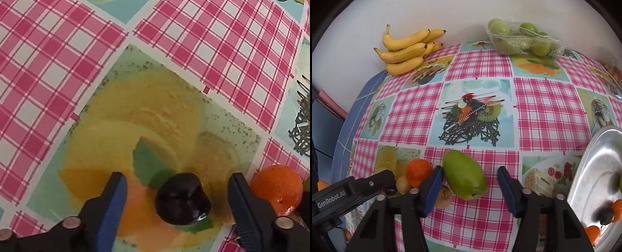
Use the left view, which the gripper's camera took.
What is the distance between the camera and the mandarin near (278,190)?
[A] 23.4 cm
[B] 43.3 cm
[C] 12.6 cm
[D] 80.4 cm
[C]
Work out whether the point at (195,224) or the dark plum near (182,203) is the more distant one.
[A] the dark plum near (182,203)
[B] the point at (195,224)
[B]
Say the depth of the point at (221,146).
[A] 25.9 cm
[B] 15.0 cm
[C] 8.7 cm
[D] 44.9 cm
[B]
Which one is more distant from the lens: the point at (82,184) or the point at (219,191)?
[A] the point at (82,184)
[B] the point at (219,191)
[B]
